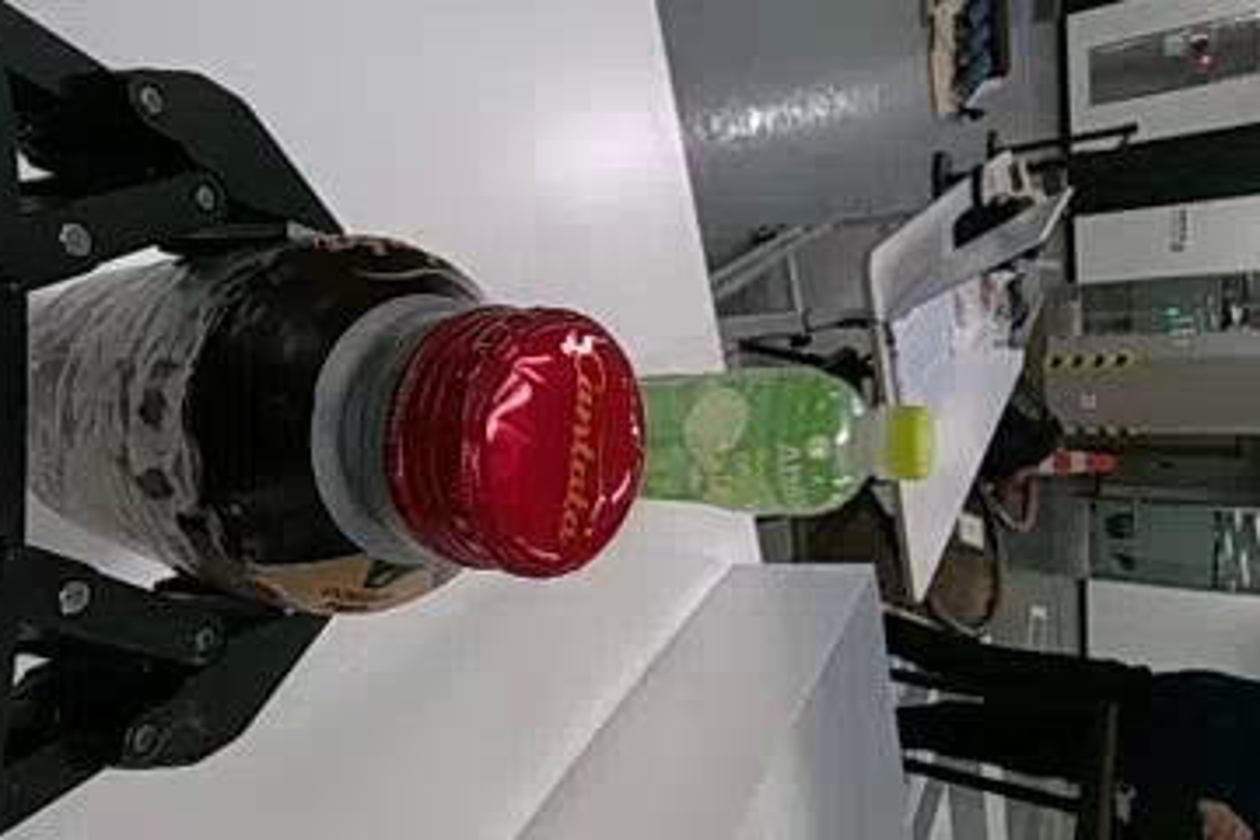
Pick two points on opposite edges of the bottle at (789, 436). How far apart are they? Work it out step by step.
Actual span: about 6.0 cm
Endpoints: (789, 369), (789, 512)
Span in pixels = 512 - 369 = 143 px
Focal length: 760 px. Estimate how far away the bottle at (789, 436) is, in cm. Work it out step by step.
Depth = focal length * actual span / span in pixels = 760 * 6.0 / 143 = 31.9 cm
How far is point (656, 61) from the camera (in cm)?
40.2
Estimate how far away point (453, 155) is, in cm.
28.6
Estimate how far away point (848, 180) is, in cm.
308.8
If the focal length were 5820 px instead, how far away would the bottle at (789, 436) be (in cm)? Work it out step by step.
Depth = focal length * actual span / span in pixels = 5820 * 6.0 / 143 = 244.2 cm
